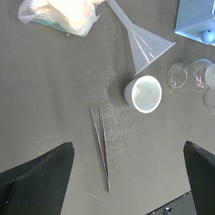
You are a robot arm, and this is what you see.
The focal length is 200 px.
**Depth reading at the cup near 143,94? Give it in centimeters.**
26.9 cm

**Where's the cup near 143,94 relative to the claw, left or right?**
Right

